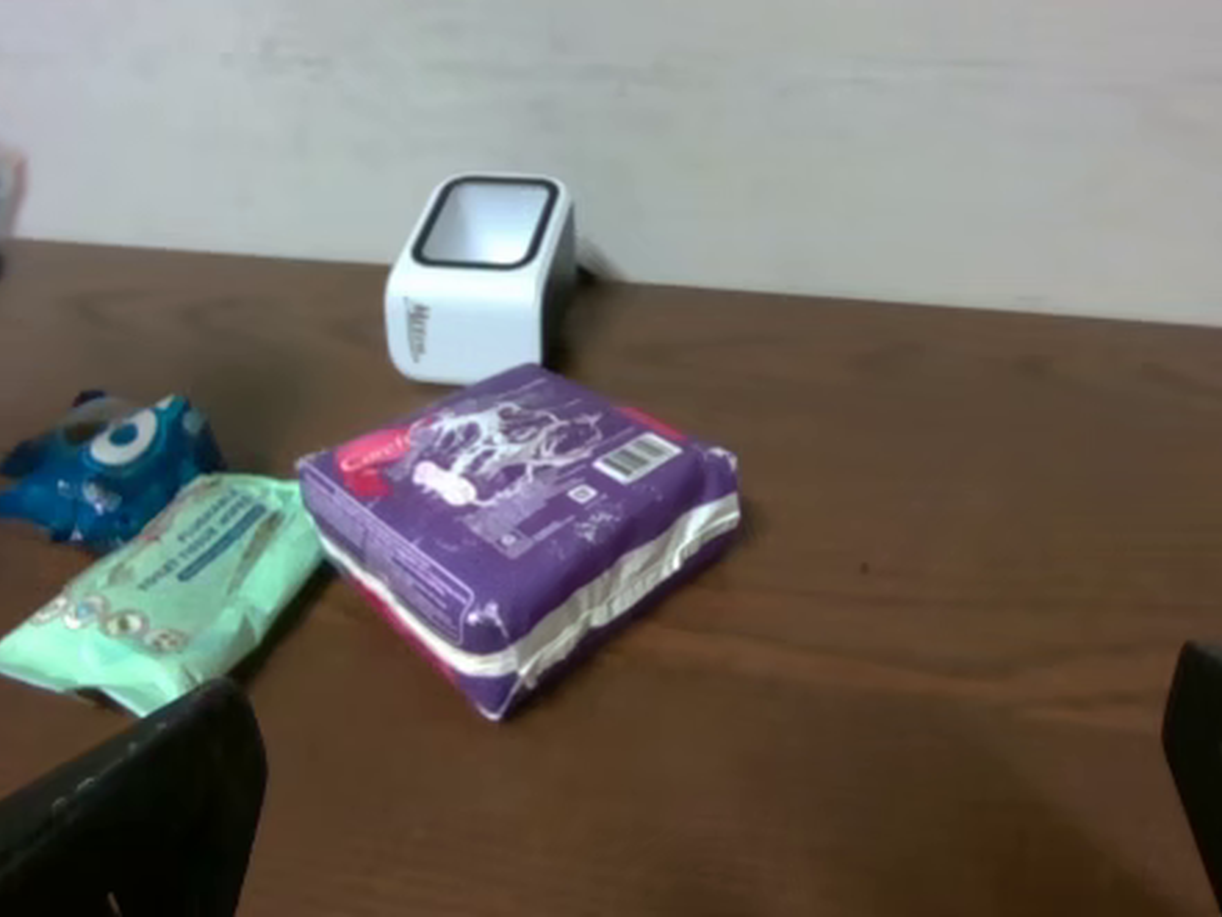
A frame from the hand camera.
Tearing strips off a print of this image starting at its top, which of the mint-green packet located at (164, 613) or the white barcode scanner is torn away first? the white barcode scanner
If a tape measure were stretched from the purple pack to the blue biscuit packet located at (98, 472), which way would it unroll in the image, left or right? left
Sweeping the white barcode scanner away from the blue biscuit packet located at (98, 472) means moving it which way in the image, left or right? right
Using column numbers that increase to the right, is the column of the mint-green packet located at (164, 613) the bigger number compared with the white barcode scanner? no
To make 'the mint-green packet located at (164, 613) is ___ the camera than the white barcode scanner' false, which would you put in the blank, closer to or farther from? farther from
In standard pixel coordinates, does the purple pack have a larger x-coordinate than the mint-green packet located at (164, 613)? yes
